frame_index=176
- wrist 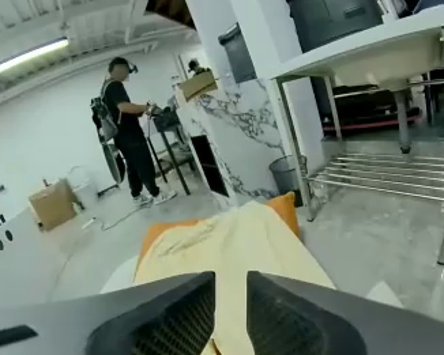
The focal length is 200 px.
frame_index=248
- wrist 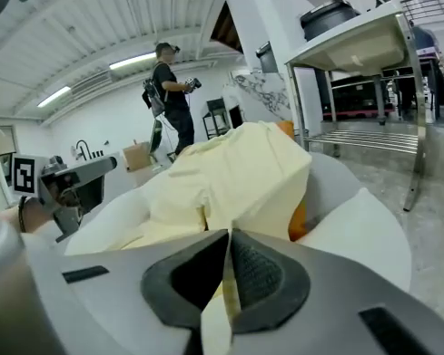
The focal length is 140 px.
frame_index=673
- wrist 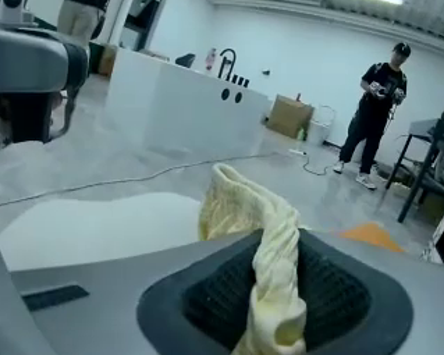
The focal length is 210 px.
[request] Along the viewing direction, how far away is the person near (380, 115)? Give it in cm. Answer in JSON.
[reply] {"answer_cm": 168.8}
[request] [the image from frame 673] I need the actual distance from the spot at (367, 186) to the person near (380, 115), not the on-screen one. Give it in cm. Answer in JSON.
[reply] {"answer_cm": 77.4}
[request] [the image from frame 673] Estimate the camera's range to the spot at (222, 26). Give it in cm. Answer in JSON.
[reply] {"answer_cm": 453.2}
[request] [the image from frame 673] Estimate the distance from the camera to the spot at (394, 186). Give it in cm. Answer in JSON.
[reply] {"answer_cm": 215.2}
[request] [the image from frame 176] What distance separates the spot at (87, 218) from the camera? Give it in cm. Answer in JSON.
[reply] {"answer_cm": 268.5}
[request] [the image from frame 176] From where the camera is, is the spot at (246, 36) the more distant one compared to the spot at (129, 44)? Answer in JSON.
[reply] {"answer": false}
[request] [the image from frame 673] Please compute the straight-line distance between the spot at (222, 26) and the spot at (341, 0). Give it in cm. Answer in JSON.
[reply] {"answer_cm": 303.6}
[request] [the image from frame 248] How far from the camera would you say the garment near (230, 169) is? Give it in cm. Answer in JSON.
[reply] {"answer_cm": 35.5}
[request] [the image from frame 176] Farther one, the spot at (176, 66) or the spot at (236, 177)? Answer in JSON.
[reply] {"answer": "spot at (176, 66)"}
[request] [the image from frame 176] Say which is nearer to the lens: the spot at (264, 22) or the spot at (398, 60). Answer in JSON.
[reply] {"answer": "spot at (398, 60)"}
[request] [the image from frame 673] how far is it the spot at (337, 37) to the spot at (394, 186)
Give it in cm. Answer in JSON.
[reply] {"answer_cm": 306.8}
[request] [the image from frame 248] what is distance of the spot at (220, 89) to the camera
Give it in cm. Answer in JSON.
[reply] {"answer_cm": 397.3}
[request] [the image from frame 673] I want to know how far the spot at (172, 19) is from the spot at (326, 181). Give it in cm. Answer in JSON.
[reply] {"answer_cm": 485.8}
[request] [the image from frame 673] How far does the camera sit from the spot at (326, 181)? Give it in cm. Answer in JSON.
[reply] {"answer_cm": 179.0}
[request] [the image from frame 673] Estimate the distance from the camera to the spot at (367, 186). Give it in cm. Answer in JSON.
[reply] {"answer_cm": 190.8}
